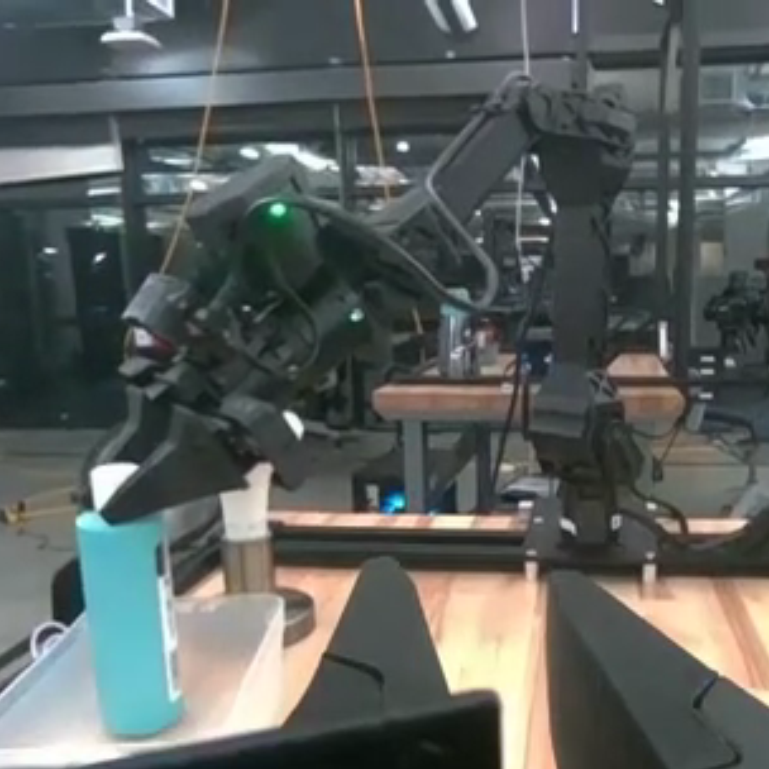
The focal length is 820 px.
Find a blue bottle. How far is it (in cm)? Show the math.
Location: (130, 631)
Edge pixels: (89, 627), (169, 618)
Span in the image = sqrt((169 - 89)^2 + (627 - 618)^2) = 81 px
Physical span ≈ 4.5 cm
Distance = focal length * physical span / span in the image = 820 * 4.5 / 81 = 45.6 cm
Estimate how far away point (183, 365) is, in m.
0.487
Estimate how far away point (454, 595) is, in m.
0.710
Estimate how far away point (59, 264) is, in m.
4.230
